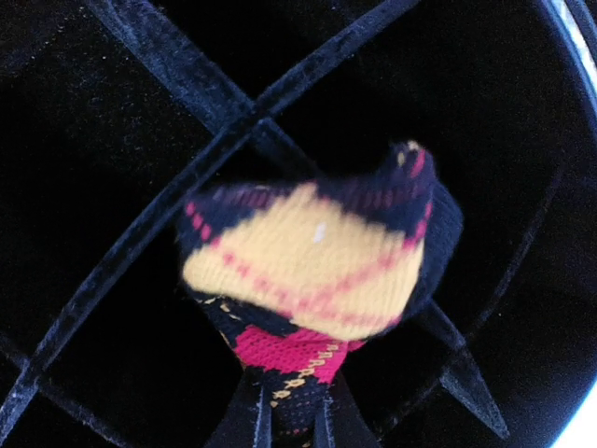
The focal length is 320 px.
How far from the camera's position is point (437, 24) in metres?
0.09

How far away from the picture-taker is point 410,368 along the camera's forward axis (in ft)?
0.27

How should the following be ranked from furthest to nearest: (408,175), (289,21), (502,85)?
(289,21) → (502,85) → (408,175)

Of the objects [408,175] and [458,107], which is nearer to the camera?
[408,175]

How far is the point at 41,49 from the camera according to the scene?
3.30 inches

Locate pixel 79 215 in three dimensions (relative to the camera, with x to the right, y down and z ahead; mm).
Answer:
(-74, -3, 96)

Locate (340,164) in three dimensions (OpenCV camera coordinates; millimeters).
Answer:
(19, -22, 120)

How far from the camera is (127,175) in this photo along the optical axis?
101mm

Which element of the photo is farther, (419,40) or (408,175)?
(419,40)

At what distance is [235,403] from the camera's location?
0.06 meters

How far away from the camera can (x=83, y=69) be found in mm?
90

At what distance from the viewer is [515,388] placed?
0.11 metres

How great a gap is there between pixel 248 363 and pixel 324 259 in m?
0.03

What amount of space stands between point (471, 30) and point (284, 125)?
0.07 m

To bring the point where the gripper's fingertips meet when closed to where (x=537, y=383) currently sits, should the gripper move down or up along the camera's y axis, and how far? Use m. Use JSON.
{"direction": "down", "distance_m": 0.025}

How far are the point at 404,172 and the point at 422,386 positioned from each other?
6.6 centimetres

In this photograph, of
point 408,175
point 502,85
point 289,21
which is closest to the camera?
point 408,175

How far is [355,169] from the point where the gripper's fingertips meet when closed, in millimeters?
82

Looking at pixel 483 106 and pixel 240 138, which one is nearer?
pixel 240 138

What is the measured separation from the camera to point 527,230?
0.08m

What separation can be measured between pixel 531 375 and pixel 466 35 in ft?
0.50

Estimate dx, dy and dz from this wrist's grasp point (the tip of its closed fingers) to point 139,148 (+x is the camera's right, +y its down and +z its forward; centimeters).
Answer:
(-5.2, -7.7, 0.7)

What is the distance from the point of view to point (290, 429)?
63 millimetres

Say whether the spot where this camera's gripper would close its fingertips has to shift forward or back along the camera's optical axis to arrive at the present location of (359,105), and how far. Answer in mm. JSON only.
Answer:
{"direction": "forward", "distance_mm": 25}

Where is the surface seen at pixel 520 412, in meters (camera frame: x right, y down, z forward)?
(0.108, 0.088, 0.103)

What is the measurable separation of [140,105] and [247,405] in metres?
0.10

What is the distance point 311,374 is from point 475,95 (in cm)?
10.6
